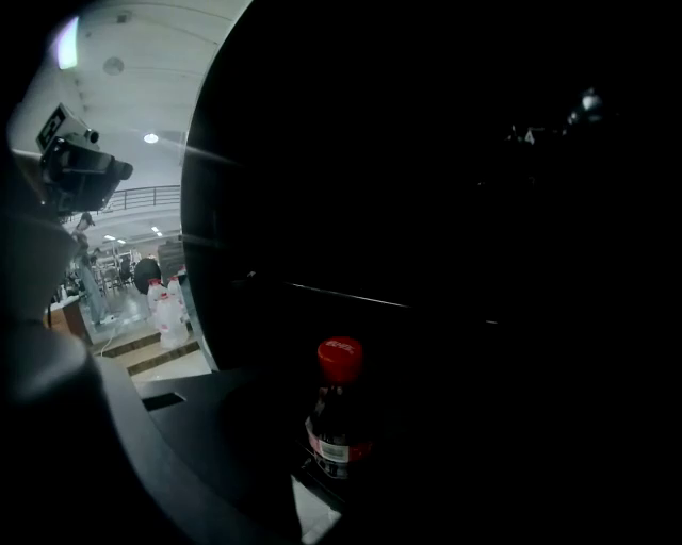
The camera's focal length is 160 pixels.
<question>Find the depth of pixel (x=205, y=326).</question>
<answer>It's about 16.9 centimeters away.</answer>
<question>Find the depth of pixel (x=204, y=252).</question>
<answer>It's about 16.2 centimeters away.</answer>
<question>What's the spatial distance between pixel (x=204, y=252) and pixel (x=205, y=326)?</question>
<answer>Somewhere around 9.7 centimeters.</answer>
